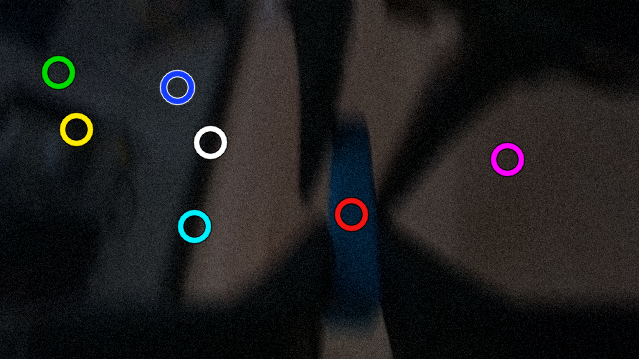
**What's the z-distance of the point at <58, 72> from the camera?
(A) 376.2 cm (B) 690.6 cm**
(A)

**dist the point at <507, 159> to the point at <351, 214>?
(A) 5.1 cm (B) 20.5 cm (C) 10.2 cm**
(B)

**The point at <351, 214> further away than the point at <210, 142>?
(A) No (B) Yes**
(A)

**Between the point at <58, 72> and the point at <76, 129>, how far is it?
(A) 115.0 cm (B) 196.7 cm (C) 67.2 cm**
(B)

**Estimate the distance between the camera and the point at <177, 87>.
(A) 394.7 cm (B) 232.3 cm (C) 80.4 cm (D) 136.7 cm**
(B)

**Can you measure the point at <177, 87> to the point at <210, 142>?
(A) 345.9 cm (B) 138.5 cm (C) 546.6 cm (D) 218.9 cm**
(D)

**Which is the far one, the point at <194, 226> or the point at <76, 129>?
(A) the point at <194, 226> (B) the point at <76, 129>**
(B)

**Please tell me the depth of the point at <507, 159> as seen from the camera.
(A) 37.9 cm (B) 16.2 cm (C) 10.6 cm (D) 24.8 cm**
(D)

